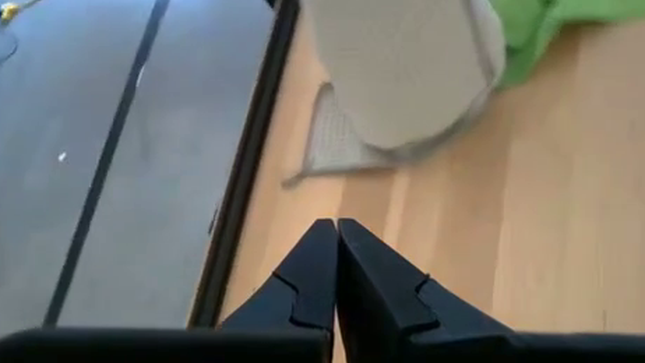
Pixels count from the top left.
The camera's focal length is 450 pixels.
1. whats closer to the camera the spot at pixel <95, 224> or the spot at pixel <242, 277>
spot at pixel <242, 277>
2. Tell me the distance from the camera to the spot at pixel <448, 332>. (in centimetres)
6
3. Is the spot at pixel <567, 109> nearer the camera than the spot at pixel <239, 16>, or is it the reverse?
spot at pixel <567, 109>
4. What's the distance between the spot at pixel <83, 155> and the spot at pixel <242, 277> (centimetres)?
172
